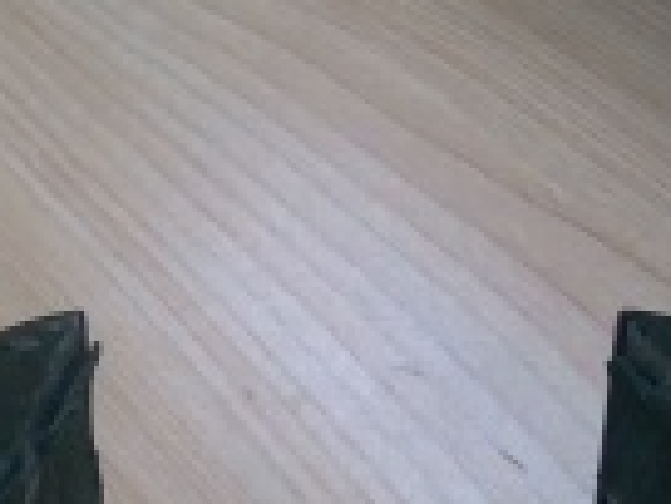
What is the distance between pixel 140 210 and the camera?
22.9 cm

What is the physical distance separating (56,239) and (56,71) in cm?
4.8

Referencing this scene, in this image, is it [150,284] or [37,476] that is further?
[150,284]

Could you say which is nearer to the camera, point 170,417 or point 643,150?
point 170,417

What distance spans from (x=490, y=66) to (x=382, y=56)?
0.95 inches

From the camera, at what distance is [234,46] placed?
0.25 metres

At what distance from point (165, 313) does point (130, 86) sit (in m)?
0.06

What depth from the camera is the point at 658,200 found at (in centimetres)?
21.6

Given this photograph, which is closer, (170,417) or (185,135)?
(170,417)

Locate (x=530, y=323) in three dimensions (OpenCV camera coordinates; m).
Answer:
(0.036, 0.014, 0.205)

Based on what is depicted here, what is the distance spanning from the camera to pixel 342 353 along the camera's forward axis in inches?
8.11

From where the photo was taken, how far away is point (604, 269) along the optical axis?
0.687 ft

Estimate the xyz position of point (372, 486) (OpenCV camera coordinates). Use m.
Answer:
(0.006, 0.042, 0.191)

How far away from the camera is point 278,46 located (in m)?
0.25

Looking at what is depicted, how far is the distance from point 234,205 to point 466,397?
6.5cm

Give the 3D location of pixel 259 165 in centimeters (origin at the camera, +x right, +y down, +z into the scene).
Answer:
(-1.7, -1.8, 23.2)

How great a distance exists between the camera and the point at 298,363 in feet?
0.68

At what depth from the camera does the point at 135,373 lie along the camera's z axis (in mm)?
208

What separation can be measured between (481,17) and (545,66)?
0.02 metres

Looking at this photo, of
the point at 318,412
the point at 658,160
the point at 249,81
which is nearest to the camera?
the point at 318,412

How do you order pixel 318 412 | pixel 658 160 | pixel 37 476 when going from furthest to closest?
1. pixel 658 160
2. pixel 318 412
3. pixel 37 476

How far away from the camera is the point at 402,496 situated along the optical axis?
0.622 ft
